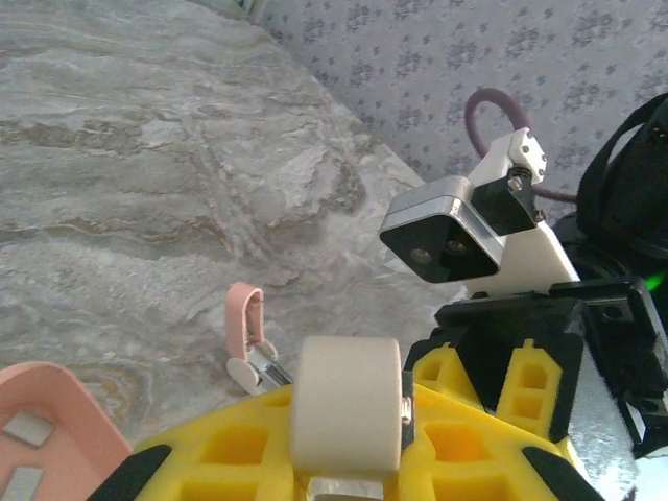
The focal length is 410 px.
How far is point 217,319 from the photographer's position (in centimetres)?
31.8

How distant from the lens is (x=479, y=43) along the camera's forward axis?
601 mm

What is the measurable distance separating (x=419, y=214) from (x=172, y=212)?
263 mm

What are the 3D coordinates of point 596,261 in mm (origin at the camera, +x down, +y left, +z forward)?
(5, -131, 206)

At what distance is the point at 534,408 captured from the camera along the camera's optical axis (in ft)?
0.45

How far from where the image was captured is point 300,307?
0.37m

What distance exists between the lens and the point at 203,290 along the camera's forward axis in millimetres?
326

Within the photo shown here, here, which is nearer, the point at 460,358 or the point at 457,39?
the point at 460,358

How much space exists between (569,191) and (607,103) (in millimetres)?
132

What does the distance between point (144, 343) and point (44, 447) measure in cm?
7.8

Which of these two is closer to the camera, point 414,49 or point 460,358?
point 460,358

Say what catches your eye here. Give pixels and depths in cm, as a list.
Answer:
- pink stapler [246, 333]: 28.0 cm

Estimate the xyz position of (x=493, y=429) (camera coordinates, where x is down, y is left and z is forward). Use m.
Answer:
(0.029, -0.025, 0.067)

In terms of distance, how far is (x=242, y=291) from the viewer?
0.26m

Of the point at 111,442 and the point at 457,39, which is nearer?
the point at 111,442

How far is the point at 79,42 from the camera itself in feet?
1.38

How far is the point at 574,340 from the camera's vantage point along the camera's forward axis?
14.3 centimetres

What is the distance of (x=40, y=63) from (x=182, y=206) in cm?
19.1
